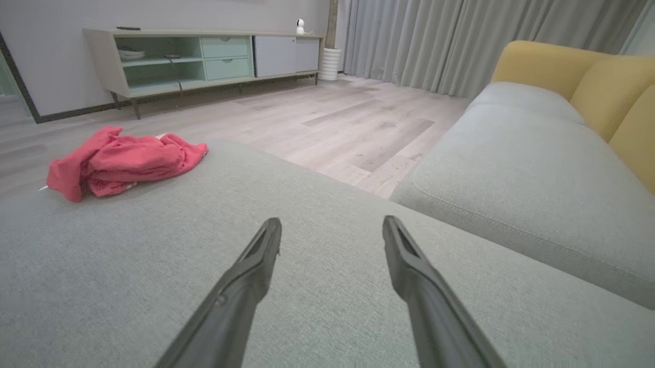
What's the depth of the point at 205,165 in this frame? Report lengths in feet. 1.5 feet
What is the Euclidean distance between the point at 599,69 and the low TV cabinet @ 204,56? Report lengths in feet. 8.9 feet
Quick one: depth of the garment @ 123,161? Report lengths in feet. 1.1 feet
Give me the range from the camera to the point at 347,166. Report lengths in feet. 4.3 feet
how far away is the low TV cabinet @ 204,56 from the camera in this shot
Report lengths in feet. 6.0 feet
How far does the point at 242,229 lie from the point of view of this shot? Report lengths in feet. 1.0 feet
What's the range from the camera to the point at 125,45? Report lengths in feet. 5.0 feet
